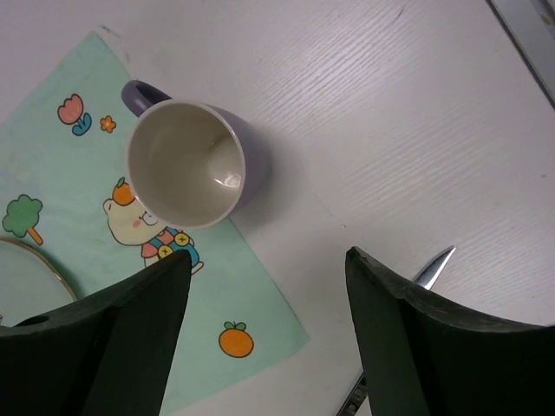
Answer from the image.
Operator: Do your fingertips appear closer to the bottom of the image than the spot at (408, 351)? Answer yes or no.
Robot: No
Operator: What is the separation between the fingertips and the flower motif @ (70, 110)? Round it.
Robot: 30 cm
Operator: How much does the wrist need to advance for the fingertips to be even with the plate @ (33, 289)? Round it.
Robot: 10 cm
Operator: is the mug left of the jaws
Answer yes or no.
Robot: Yes
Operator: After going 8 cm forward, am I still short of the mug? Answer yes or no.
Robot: Yes
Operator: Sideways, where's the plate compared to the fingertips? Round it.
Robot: Left: 27 cm
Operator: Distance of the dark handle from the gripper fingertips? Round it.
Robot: 16 cm
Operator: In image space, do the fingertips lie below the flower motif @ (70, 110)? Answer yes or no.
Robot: Yes
